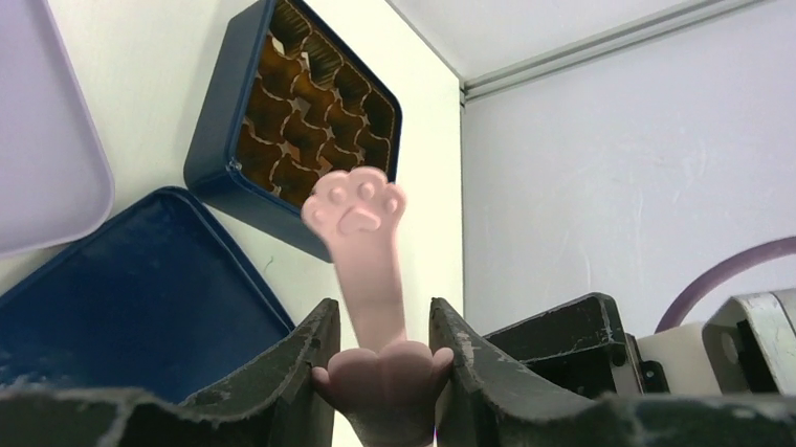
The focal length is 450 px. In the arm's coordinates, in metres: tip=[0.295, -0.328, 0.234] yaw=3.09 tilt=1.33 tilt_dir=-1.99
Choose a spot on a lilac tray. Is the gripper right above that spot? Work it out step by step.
Lilac tray: pixel (26, 193)
Spot straight below the gripper: (89, 337)
Error right in the image: about -0.044 m
Error up in the image: about 0.078 m
Image right, in the arm's axes = (cos(yaw), sin(yaw)) = (cos(3.09), sin(3.09)) = (-0.999, 0.052)
Image up, in the arm's axes = (-sin(yaw), cos(yaw)) = (-0.052, -0.999)
Move = error right * image right + error up * image up = -0.044 * (-0.999, 0.052) + 0.078 * (-0.052, -0.999) = (0.040, -0.080) m
Goal = tip + move = (0.295, -0.328) + (0.040, -0.080) = (0.335, -0.408) m
Length of the move = sqrt(0.040^2 + (-0.080)^2) = 0.089 m
Lined up (within 0.02 m)? 0.089 >= 0.02, so no
